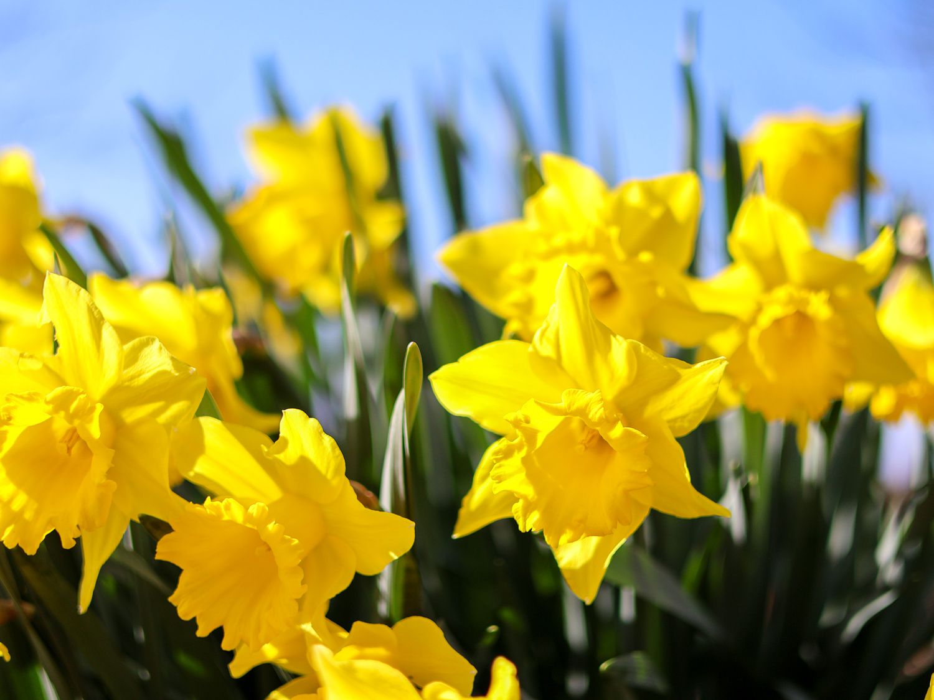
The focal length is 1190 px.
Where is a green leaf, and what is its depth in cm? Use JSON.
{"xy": [354, 378], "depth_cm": 40.7}
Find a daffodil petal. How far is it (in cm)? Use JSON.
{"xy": [492, 384], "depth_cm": 34.4}
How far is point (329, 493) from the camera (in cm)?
33.0
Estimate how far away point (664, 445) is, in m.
0.34
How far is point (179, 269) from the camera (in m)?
0.52
